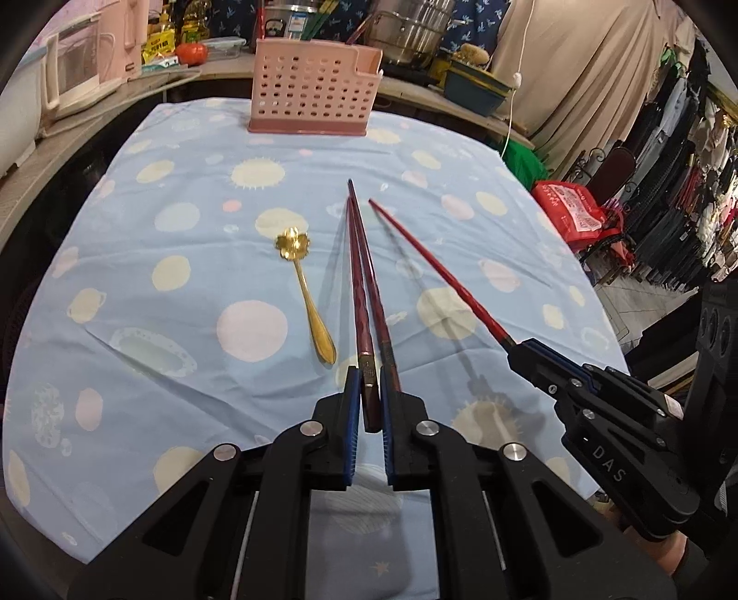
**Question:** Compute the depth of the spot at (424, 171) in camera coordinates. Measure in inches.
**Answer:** 14.6 in.

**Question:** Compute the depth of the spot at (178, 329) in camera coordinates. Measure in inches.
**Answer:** 6.4 in.

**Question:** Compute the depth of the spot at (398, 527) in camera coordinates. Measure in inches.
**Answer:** 5.0 in.

